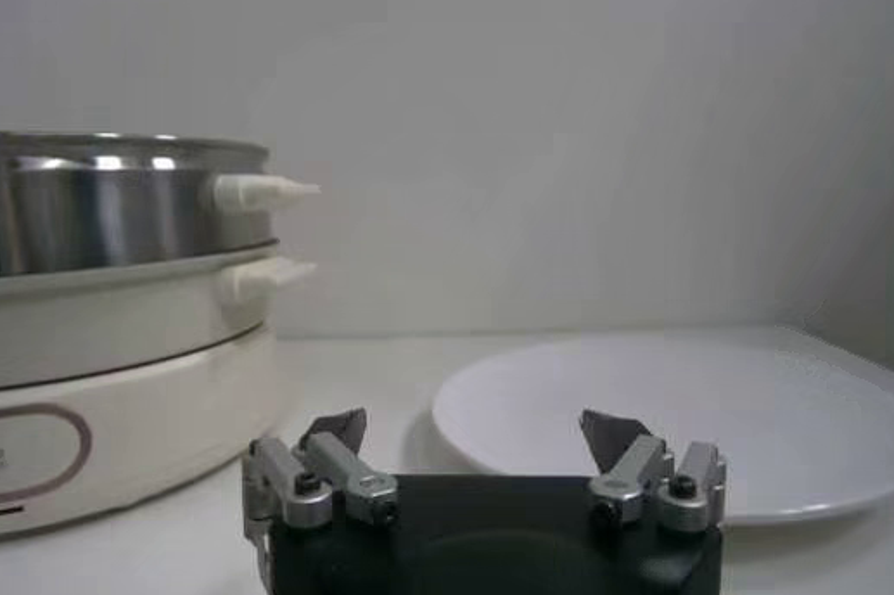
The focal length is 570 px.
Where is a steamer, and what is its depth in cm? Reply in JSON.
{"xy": [63, 341], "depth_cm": 30.7}
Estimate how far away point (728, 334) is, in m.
0.657
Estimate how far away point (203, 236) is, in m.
0.356
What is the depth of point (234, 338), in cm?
39.1
